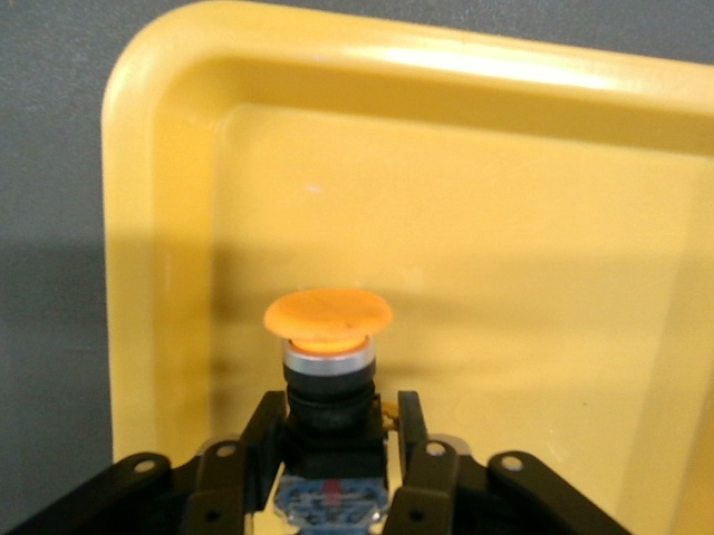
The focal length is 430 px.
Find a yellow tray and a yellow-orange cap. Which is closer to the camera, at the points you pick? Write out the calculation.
Yellow tray: at (517, 188), depth ≈ 16.4 cm
Yellow-orange cap: at (326, 322), depth ≈ 12.5 cm
Depths: 12.5 < 16.4
Closer: yellow-orange cap
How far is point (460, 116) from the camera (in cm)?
15.0
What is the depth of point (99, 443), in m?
0.176
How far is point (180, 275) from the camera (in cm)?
13.9
